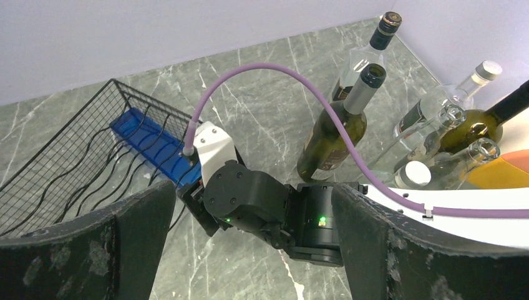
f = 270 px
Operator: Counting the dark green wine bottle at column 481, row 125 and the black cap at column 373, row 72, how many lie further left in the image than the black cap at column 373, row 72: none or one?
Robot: None
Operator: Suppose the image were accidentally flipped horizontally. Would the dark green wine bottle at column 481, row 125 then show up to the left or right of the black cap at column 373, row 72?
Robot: Left
